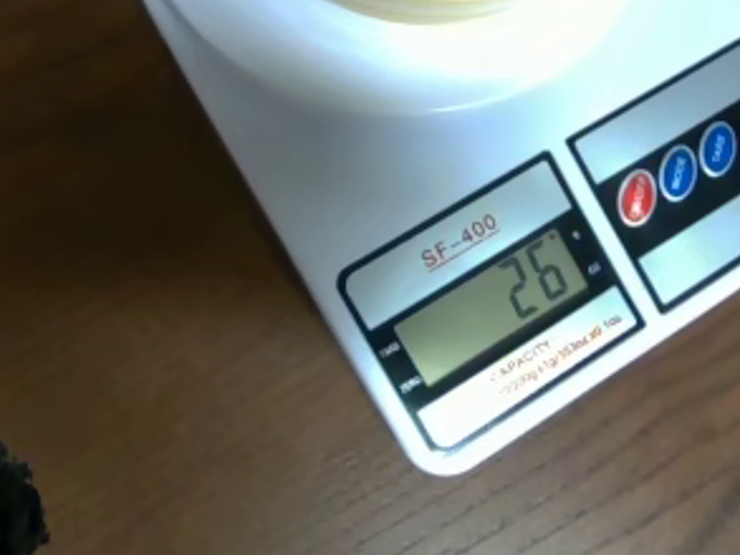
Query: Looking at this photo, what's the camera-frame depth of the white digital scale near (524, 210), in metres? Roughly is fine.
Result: Approximately 0.22 metres
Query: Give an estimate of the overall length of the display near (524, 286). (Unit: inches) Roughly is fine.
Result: Approximately 2 inches
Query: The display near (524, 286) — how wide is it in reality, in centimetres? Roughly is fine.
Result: Approximately 2 centimetres
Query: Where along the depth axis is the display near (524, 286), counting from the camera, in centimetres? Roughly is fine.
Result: Approximately 22 centimetres
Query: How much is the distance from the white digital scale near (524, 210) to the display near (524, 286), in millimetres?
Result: Approximately 20 millimetres
